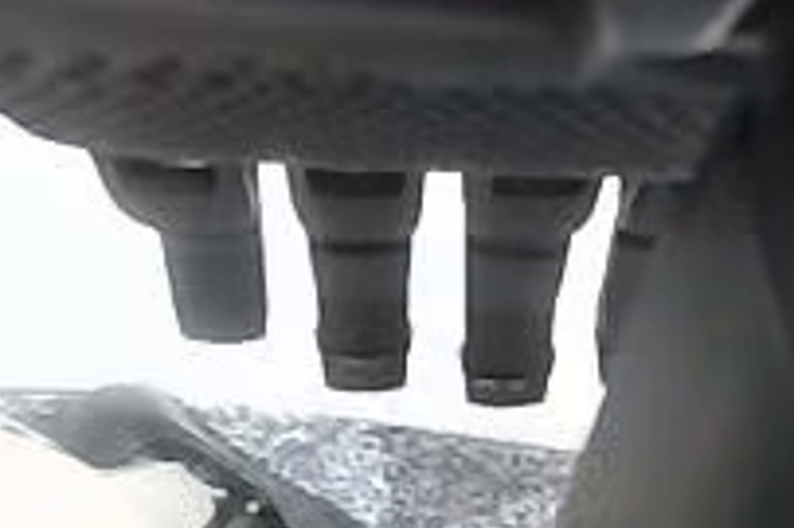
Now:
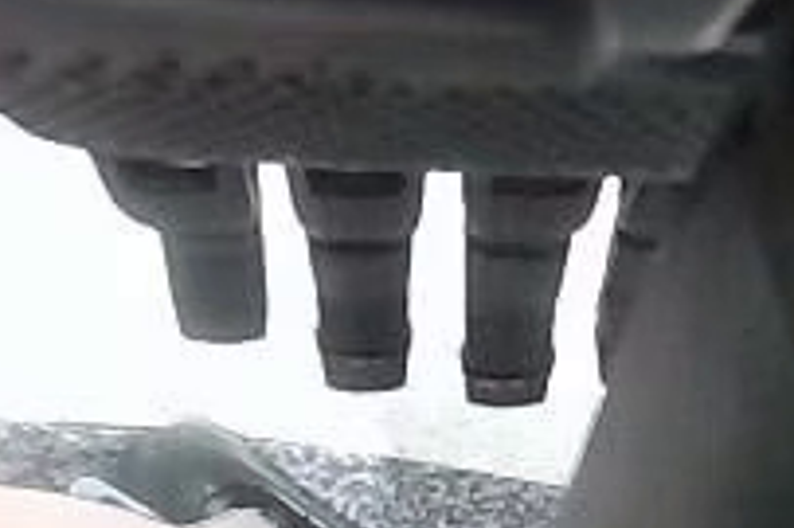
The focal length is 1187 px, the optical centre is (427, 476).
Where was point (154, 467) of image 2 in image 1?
[80, 423]
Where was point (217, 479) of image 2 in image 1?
[141, 434]
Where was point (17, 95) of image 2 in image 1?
on the gripper
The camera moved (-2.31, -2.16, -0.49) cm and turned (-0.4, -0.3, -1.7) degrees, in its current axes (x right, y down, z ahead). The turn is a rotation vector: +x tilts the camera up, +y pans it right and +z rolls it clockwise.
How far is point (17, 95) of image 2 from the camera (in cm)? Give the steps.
In image 1: it moves with the camera, so can't triangulate
Estimated depth ≈ 7.7 cm
